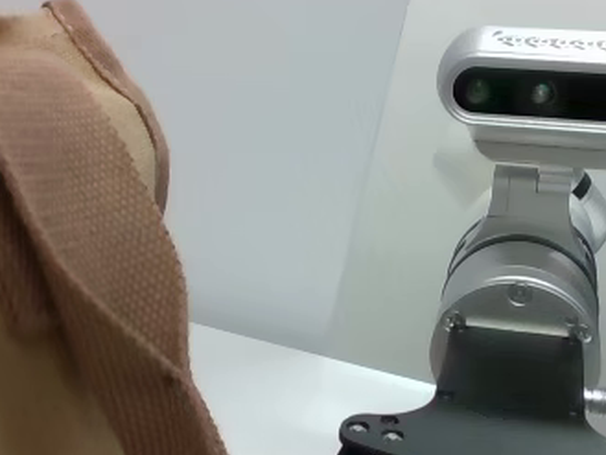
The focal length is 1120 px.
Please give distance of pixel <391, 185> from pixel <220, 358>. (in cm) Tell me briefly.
Around 61.8cm, point to point.

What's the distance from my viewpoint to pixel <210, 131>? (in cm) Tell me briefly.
Estimated at 95.1cm.

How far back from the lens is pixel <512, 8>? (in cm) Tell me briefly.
About 139.5cm from the camera.

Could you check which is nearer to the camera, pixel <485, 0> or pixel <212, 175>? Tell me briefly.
Pixel <212, 175> sits closer.

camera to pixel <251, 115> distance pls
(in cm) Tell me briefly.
95.3cm.

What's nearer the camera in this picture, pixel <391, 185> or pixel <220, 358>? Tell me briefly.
That's pixel <220, 358>.

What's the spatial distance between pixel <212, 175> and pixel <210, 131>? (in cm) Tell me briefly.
Best guess: 3.8cm.

